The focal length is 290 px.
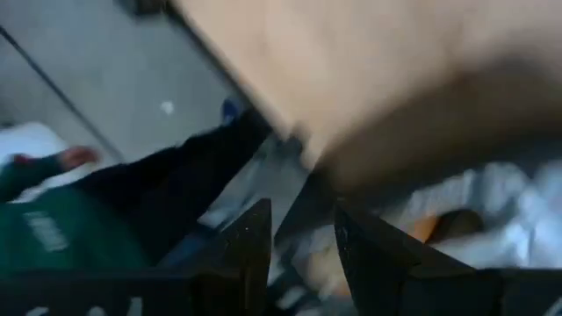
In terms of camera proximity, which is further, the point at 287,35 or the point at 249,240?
the point at 287,35

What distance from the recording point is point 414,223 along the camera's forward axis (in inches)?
6.31

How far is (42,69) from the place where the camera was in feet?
6.450

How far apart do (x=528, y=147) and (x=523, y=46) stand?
15.8cm

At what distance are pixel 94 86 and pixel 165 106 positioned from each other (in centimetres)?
60.2

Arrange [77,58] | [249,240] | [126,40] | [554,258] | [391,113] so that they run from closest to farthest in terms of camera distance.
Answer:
[249,240], [554,258], [391,113], [126,40], [77,58]

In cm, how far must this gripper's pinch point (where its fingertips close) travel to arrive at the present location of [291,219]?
13.0

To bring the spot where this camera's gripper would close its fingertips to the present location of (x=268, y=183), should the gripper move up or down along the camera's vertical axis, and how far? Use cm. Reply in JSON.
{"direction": "down", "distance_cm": 10.8}

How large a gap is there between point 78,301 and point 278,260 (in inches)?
7.75

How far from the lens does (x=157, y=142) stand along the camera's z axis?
5.768 ft

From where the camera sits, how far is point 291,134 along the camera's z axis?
358mm

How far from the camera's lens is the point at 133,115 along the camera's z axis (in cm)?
174.2

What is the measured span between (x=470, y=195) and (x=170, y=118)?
164.1 centimetres

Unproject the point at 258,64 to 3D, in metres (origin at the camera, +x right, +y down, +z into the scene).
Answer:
(-0.024, -0.112, 0.333)

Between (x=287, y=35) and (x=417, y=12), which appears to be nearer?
(x=417, y=12)

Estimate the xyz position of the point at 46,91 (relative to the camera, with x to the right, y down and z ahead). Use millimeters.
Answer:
(-1645, -480, 1986)

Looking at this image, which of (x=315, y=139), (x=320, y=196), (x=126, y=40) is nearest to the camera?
(x=320, y=196)

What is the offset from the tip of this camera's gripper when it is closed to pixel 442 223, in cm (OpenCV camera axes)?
(8.0, 1.7, 4.8)

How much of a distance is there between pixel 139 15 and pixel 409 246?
1.206 ft

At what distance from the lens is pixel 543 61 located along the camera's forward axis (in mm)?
220

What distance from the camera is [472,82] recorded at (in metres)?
0.231

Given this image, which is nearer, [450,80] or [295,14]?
[450,80]

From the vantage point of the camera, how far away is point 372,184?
19.0cm

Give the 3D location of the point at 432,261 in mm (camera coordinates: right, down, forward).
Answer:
(33, 22, 61)

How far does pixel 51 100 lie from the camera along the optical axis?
2011 millimetres

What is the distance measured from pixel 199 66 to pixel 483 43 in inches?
50.69

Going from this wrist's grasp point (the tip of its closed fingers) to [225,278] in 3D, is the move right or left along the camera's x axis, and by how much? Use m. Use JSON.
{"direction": "left", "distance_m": 0.020}
